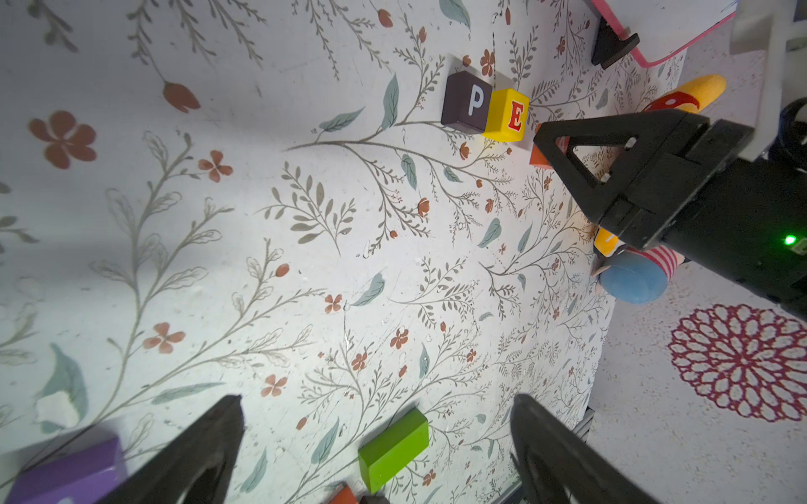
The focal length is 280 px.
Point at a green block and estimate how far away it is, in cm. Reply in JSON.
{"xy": [385, 455], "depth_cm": 21.2}
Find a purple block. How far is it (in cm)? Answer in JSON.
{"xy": [85, 475], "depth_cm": 10.8}
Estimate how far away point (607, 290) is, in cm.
42.6
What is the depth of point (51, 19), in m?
0.09
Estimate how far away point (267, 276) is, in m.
0.15
